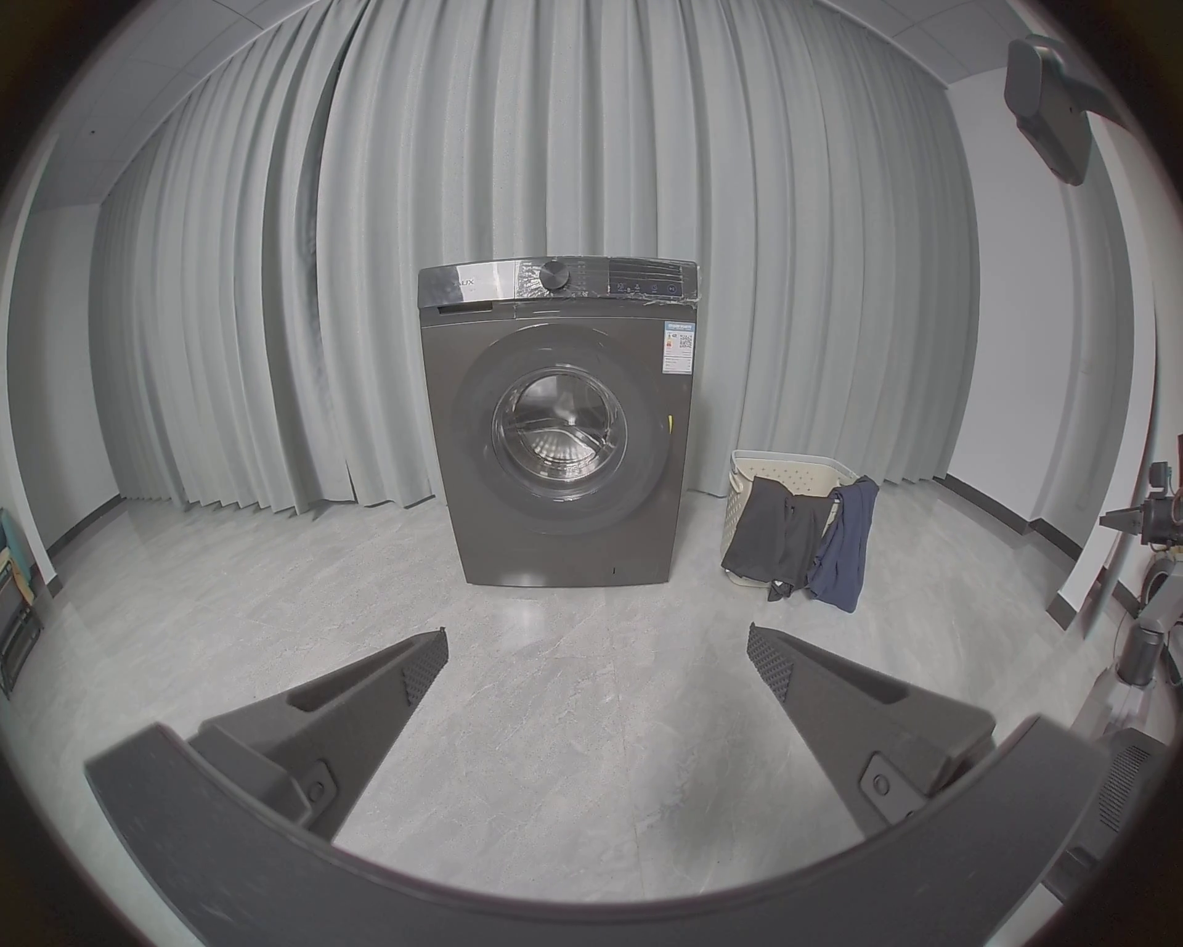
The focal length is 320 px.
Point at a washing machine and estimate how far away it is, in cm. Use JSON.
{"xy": [556, 363], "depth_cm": 61.9}
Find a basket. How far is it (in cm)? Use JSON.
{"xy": [807, 475], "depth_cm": 93.0}
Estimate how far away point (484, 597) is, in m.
0.852
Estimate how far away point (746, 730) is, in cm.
48.8
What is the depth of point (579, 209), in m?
0.901
